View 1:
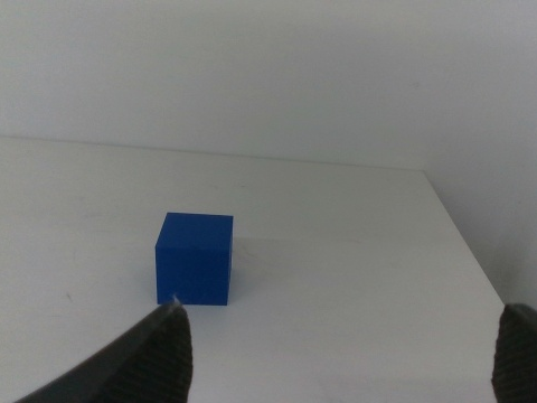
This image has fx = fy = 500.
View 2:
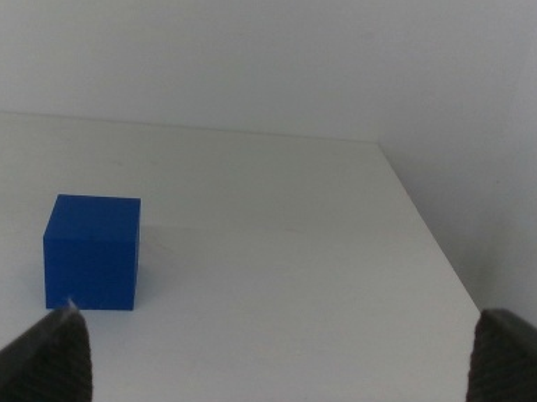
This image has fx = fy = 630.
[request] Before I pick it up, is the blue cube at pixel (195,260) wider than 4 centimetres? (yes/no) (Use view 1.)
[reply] yes
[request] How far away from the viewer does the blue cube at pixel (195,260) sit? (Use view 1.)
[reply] about 36.5 centimetres
